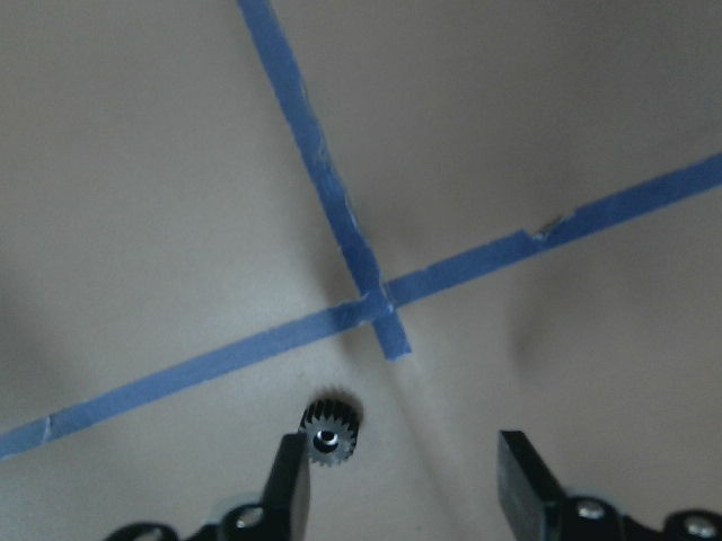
In the real scene, the spot at (512,251) and the spot at (553,408) are separated by 6.1 cm, point to point.
In the real scene, the spot at (392,425) and the spot at (282,168) are separated by 10.1 cm, point to point.
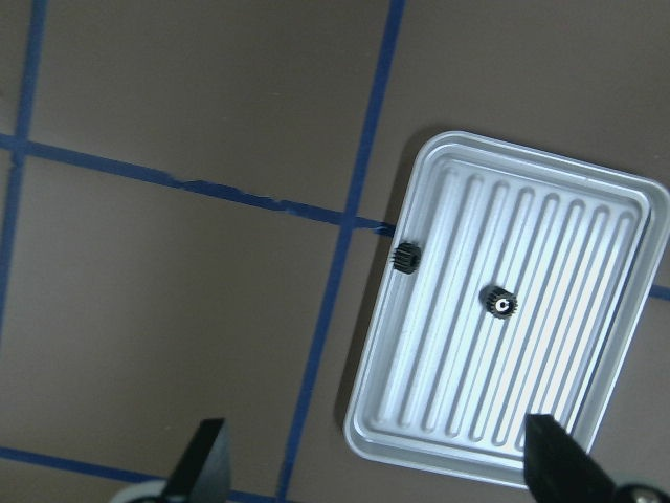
In the real scene, the spot at (12,314) and the spot at (331,34) are separated by 31.4 cm, point to point.
In the real scene, the spot at (478,67) and the spot at (652,179) are separated by 15.5 cm, point to point.
